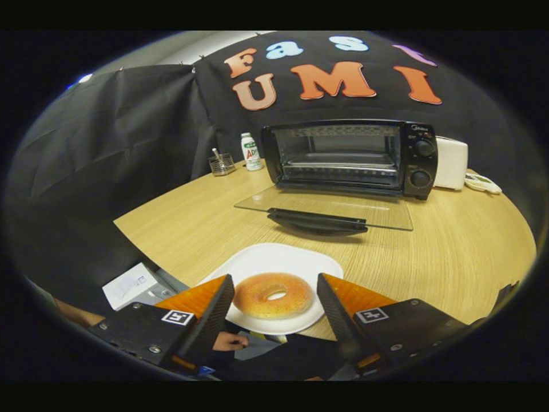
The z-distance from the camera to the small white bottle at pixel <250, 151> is 0.585 m.
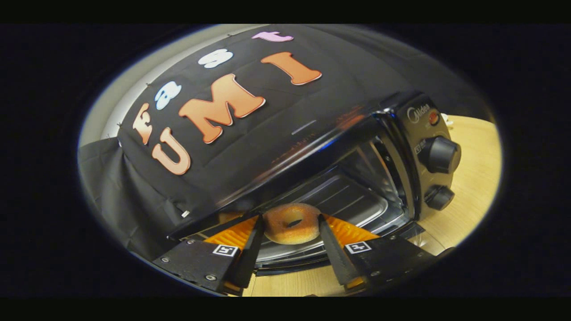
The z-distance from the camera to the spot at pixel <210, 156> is 0.527 m.
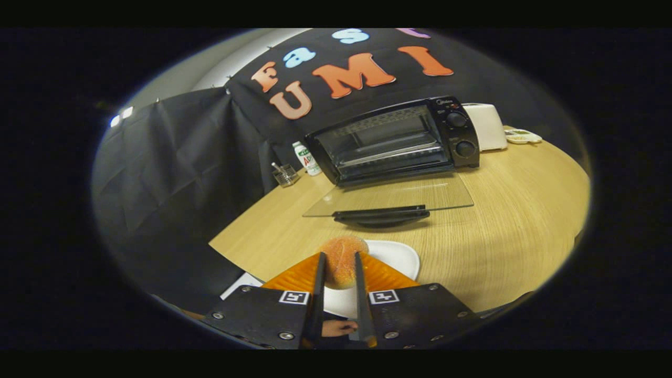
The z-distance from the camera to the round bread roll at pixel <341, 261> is 0.126 m.
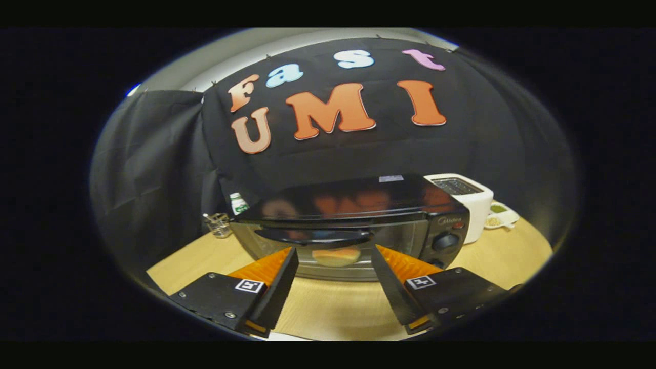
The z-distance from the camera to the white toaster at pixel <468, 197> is 0.189 m.
